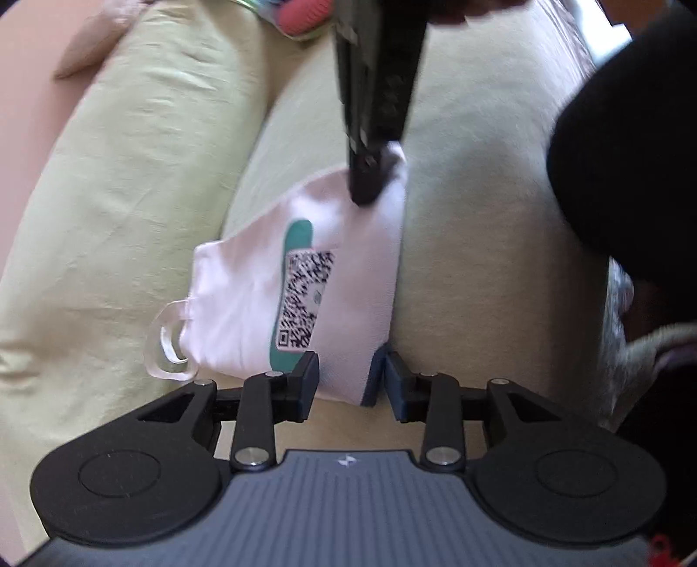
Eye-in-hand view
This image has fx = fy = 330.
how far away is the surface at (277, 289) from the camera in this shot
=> The z-distance from the camera to the surface at (277, 289) is 25.1 centimeters.
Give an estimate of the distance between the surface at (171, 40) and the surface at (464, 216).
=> The segment joining the surface at (171, 40) and the surface at (464, 216) has a length of 75.8 centimeters.
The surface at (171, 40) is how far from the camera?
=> The z-distance from the camera to the surface at (171, 40) is 48.4 centimeters.
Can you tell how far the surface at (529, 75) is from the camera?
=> The surface at (529, 75) appears at a camera distance of 14.8 centimeters.
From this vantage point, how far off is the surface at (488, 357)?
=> Seen from the camera, the surface at (488, 357) lies at a depth of 12.6 centimeters.
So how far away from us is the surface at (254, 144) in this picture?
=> The camera depth at the surface at (254, 144) is 60.0 centimeters.
